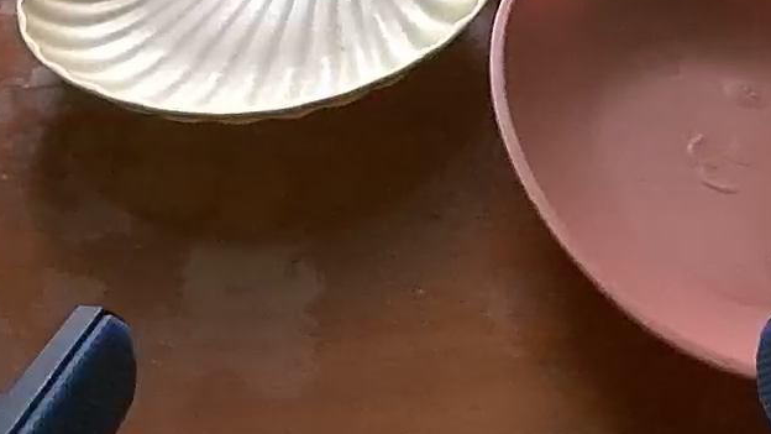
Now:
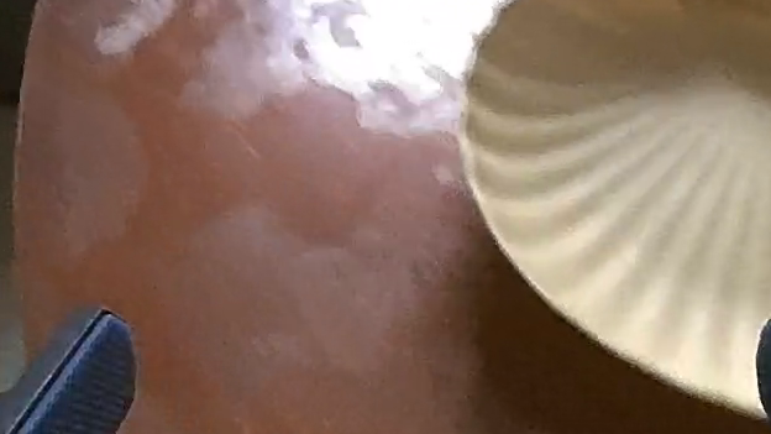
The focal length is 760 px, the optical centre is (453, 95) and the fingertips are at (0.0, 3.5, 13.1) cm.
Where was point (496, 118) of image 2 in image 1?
out of view
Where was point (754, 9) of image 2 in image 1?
out of view
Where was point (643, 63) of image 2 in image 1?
out of view
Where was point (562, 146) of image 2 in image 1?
out of view
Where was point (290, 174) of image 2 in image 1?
out of view
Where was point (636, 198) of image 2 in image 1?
[176, 14]
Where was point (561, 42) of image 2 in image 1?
out of view
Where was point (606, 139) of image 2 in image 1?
out of view
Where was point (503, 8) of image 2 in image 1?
out of view
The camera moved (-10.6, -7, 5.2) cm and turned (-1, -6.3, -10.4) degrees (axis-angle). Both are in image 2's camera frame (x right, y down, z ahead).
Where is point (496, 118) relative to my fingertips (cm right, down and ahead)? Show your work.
Match in image 1: out of view, so can't triangulate
Estimated depth: about 18.6 cm
Right of the camera = (x - centre x) * depth / focal length = (496 - 453) * 18.6 / 760 = 1.1 cm
Down from the camera = (y - centre y) * depth / focal length = (118 - 95) * 18.6 / 760 = 0.6 cm
Offset = (right, down, depth) - fingertips = (1.1, 0.6, 18.6) - (0.0, 3.5, 13.1) = (1.1, -2.9, 5.5) cm
Between the fingers? no
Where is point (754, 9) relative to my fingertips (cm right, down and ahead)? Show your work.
Match in image 1: out of view, so can't triangulate
Estimated depth: about 22.4 cm
Right of the camera: about 9.4 cm
Down from the camera: about -2.7 cm
Offset = (right, down, depth) - fingertips = (9.4, -2.7, 22.4) - (0.0, 3.5, 13.1) = (9.4, -6.2, 9.3) cm
Between the fingers? no
